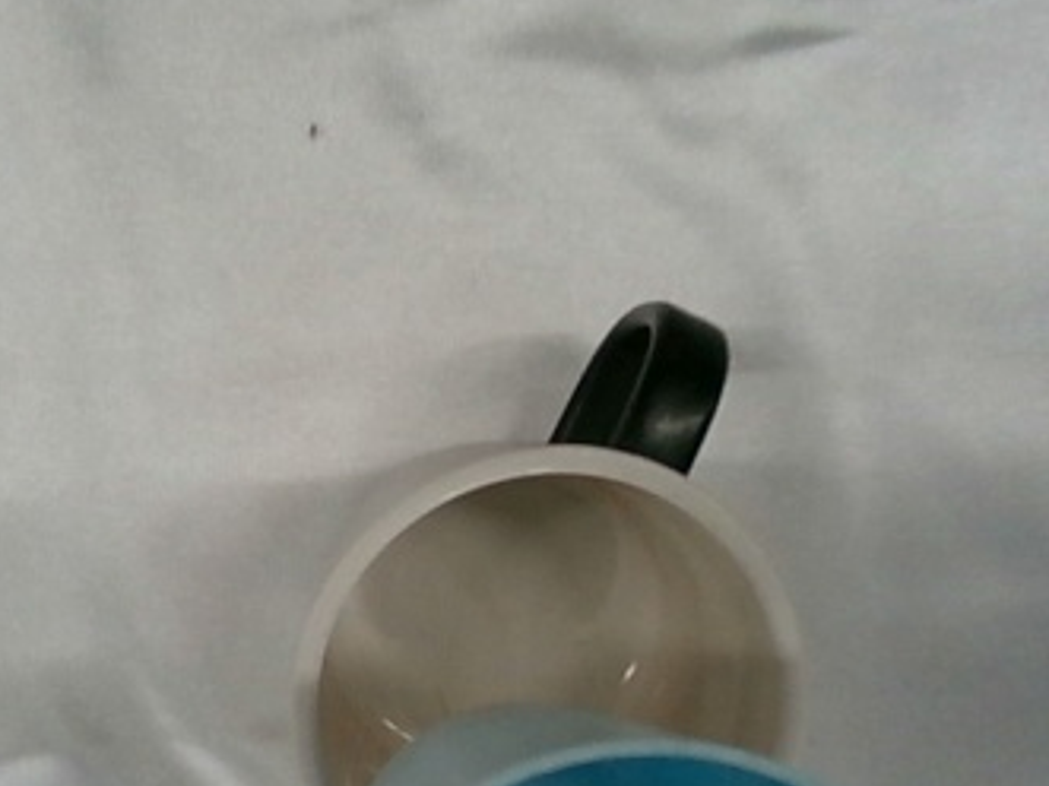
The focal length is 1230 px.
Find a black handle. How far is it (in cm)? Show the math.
Location: (654, 381)
Edge pixels: (623, 447), (681, 310)
Size in the image = sqrt((681 - 623)^2 + (447 - 310)^2) = 149 px
True size ≈ 3.2 cm
Depth = focal length * true size / size in the image = 1230 * 3.2 / 149 = 26.4 cm
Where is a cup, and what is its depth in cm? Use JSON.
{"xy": [562, 572], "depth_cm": 29.3}
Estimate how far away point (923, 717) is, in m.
0.31
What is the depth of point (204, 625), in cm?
30.0
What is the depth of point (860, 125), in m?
0.29
